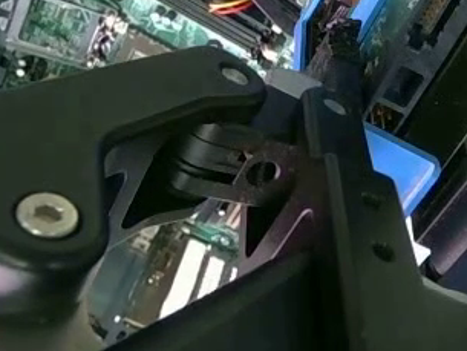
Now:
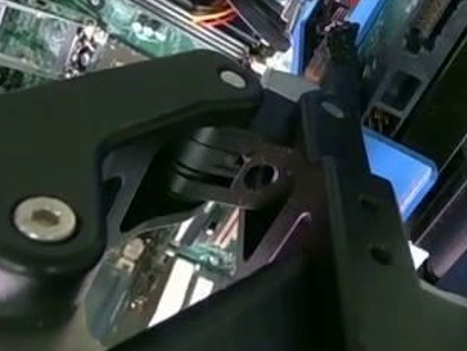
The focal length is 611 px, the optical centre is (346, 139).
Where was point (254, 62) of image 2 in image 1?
[266, 49]
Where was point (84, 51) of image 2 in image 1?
[105, 40]
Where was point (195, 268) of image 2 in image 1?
[207, 249]
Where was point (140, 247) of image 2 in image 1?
[154, 228]
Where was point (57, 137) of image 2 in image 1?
on the gripper
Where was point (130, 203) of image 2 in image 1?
on the gripper
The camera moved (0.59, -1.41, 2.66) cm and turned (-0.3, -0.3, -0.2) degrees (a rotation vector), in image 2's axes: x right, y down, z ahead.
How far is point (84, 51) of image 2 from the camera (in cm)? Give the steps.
Same point in image 1: (105, 40)
Lens distortion: small
Without the rotation = (105, 40) rotated by (0.3, 0.3, 0.2) degrees = (109, 36)
Shift in x = 109 - 84 = 25 px
Pixels from centre = 109 - 346 = -237 px
Depth = (focal length * move right - pixels from centre * move ahead) / shift = (611 * 0.59 - (-237) * 2.66) / 25 = (360.49 - (-630.42)) / 25 = 990.91 / 25 = 39.6 cm
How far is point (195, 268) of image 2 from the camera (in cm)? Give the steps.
Same point in image 1: (207, 249)
Lens distortion: small
Without the rotation = (207, 249) rotated by (0.3, 0.3, 0.2) degrees = (210, 245)
Shift in y = 245 - 268 = -23 px
Pixels from centre = 245 - 139 = 106 px
Depth = (focal length * move down - pixels from centre * move ahead) / shift = (611 * (-1.41) - 106 * 2.66) / (-23) = (-861.51 - 281.96) / (-23) = -1143.47 / (-23) = 49.7 cm
